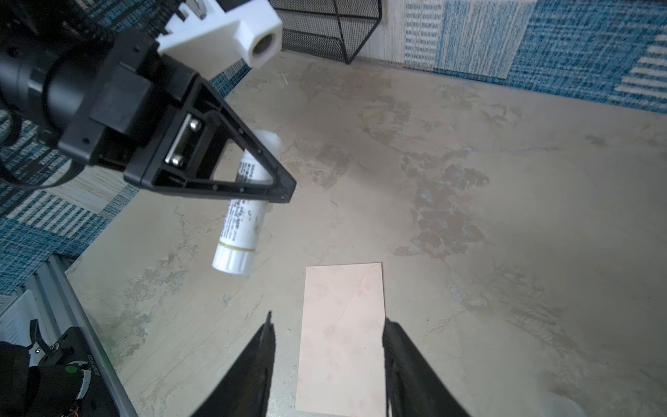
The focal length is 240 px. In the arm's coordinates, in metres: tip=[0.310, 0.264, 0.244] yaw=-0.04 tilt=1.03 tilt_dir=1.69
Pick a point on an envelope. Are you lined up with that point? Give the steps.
Envelope: pixel (341, 353)
Spot straight below the gripper: (375, 349)
Error right in the image ≈ -0.043 m
Error up in the image ≈ -0.004 m
Image right, in the arm's axes = (cos(yaw), sin(yaw)) = (cos(-0.04), sin(-0.04)) = (0.999, -0.040)
Image up, in the arm's axes = (-sin(yaw), cos(yaw)) = (0.040, 0.999)
Move = error right * image right + error up * image up = -0.043 * (0.999, -0.040) + (-0.004) * (0.040, 0.999) = (-0.043, -0.002) m
Goal = tip + move = (0.310, 0.264) + (-0.043, -0.002) = (0.267, 0.262) m
Length of the move = sqrt((-0.043)^2 + (-0.002)^2) = 0.043 m
Lined up (within 0.02 m)? 0.043 >= 0.02, so no
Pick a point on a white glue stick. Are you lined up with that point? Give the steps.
White glue stick: pixel (239, 235)
Spot straight below the gripper: (375, 349)
Error right in the image ≈ -0.064 m
Error up in the image ≈ 0.058 m
Image right, in the arm's axes = (cos(yaw), sin(yaw)) = (cos(-0.04), sin(-0.04)) = (0.999, -0.040)
Image up, in the arm's axes = (-sin(yaw), cos(yaw)) = (0.040, 0.999)
Move = error right * image right + error up * image up = -0.064 * (0.999, -0.040) + 0.058 * (0.040, 0.999) = (-0.062, 0.061) m
Goal = tip + move = (0.310, 0.264) + (-0.062, 0.061) = (0.248, 0.325) m
Length of the move = sqrt((-0.062)^2 + 0.061^2) = 0.087 m
Lined up (within 0.02 m)? 0.087 >= 0.02, so no
